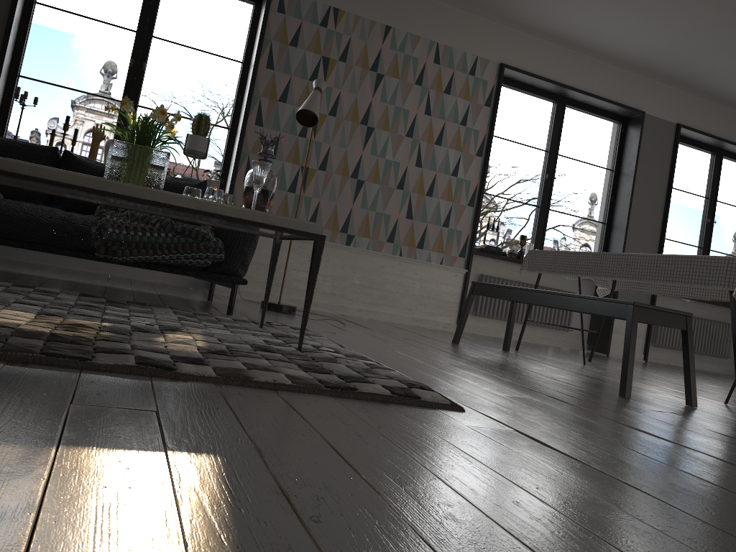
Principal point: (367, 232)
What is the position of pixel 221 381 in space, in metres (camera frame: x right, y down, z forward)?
(-0.38, 0.38, 1.63)

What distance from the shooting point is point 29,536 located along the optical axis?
67 cm

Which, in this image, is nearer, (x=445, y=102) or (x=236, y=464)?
(x=236, y=464)

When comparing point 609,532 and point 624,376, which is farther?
point 624,376

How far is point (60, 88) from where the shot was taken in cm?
3274

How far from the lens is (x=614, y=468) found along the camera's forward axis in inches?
57.8

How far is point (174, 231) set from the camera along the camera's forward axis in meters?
3.42

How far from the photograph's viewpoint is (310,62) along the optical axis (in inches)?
216

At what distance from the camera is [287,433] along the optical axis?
126 cm

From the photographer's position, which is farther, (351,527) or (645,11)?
(645,11)

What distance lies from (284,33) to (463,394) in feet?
13.2

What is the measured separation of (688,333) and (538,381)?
2.72 feet

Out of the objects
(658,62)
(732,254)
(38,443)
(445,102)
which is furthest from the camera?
(732,254)

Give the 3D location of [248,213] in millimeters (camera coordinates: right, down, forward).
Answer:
(-437, -68, 2323)

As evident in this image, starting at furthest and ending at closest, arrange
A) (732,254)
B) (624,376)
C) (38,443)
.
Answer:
(732,254) > (624,376) > (38,443)

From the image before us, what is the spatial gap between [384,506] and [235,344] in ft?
4.56

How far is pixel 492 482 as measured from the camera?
117 cm

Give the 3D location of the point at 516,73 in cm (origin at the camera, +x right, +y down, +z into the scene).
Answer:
(146, -156, 625)

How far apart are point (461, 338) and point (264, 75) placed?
2729 millimetres

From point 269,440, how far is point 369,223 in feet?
14.8

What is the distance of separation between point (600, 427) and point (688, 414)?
103 centimetres

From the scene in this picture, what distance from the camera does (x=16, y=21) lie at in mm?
4717

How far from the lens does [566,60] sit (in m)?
6.45
